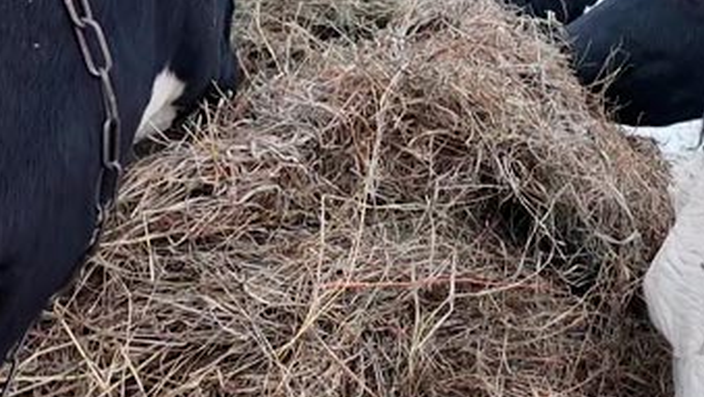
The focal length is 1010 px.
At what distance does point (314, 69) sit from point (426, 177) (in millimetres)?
549

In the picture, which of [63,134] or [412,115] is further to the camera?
[412,115]

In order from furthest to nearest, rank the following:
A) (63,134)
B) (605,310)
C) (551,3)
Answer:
1. (551,3)
2. (605,310)
3. (63,134)

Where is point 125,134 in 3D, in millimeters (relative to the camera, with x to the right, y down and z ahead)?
(-326, -95, 1536)

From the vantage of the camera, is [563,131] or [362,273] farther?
[563,131]

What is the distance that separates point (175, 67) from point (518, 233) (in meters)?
1.56

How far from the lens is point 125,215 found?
2657mm

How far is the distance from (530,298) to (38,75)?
1752mm

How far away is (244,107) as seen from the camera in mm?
3023

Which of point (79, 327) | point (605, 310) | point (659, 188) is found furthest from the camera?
point (659, 188)

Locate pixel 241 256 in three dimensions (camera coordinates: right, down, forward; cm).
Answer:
(-28, 15, 266)

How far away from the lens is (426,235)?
2.79 metres

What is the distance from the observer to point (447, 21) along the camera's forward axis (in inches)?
143

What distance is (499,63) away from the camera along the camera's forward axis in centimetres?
336

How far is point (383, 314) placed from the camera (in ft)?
8.47

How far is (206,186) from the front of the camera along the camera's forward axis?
275 centimetres

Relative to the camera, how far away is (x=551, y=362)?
8.90 ft

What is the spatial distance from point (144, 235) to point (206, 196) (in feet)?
0.68

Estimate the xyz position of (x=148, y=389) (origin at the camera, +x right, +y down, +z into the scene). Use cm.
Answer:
(-45, 43, 240)

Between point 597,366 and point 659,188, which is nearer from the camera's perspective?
point 597,366

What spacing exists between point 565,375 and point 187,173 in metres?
1.16

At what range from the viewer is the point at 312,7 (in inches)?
147

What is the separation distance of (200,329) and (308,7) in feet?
5.28
